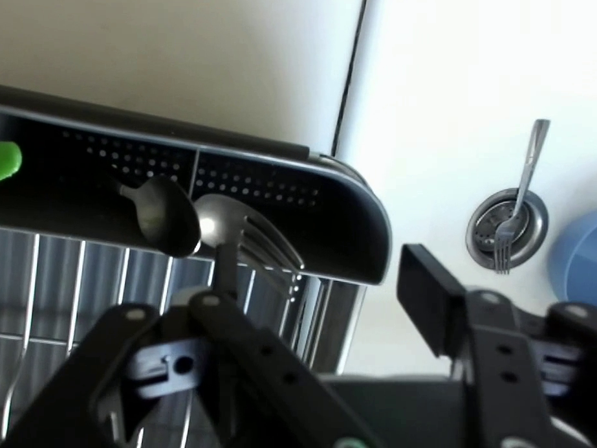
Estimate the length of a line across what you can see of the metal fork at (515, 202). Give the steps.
Physical size: about 20.5 cm
Edges: (496, 273), (538, 119)
Apparent size = sqrt((538 - 496)^2 + (273 - 119)^2) = 160 px
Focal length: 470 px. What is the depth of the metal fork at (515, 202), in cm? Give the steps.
Distance = focal length * physical size / apparent size = 470 * 20.5 / 160 = 60.2 cm
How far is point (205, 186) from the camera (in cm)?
32.0
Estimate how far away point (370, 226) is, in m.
0.248
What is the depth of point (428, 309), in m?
0.142
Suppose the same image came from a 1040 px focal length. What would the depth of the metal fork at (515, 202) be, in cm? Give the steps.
Distance = focal length * physical size / apparent size = 1040 * 20.5 / 160 = 133.2 cm
